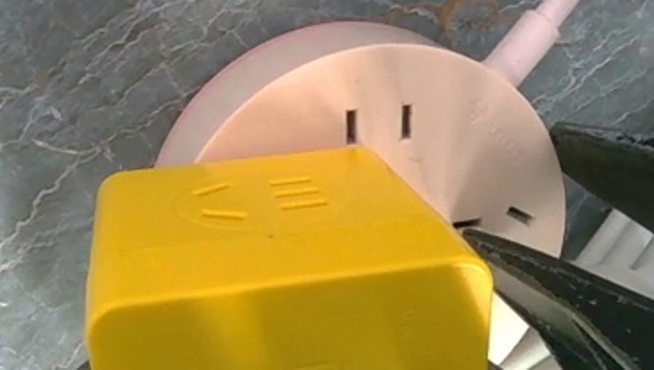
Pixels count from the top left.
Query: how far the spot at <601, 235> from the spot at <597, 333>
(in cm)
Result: around 9.5 cm
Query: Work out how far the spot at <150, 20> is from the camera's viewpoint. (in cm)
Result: around 17.5 cm
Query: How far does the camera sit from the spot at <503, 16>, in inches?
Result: around 8.0 in
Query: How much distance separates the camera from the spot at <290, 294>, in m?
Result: around 0.106 m
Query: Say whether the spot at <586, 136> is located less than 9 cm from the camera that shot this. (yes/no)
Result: no
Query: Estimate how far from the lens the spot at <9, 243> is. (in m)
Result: around 0.181 m
